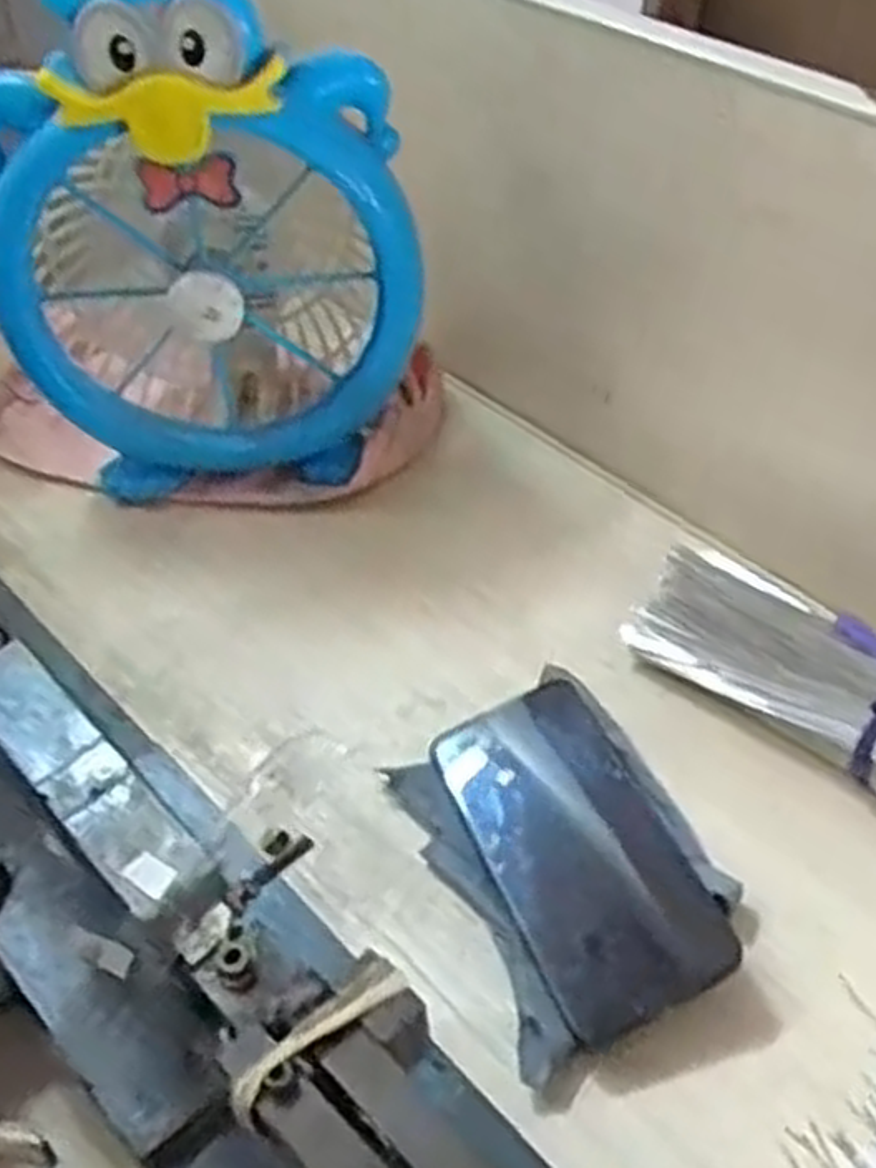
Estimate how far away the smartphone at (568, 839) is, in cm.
53.6
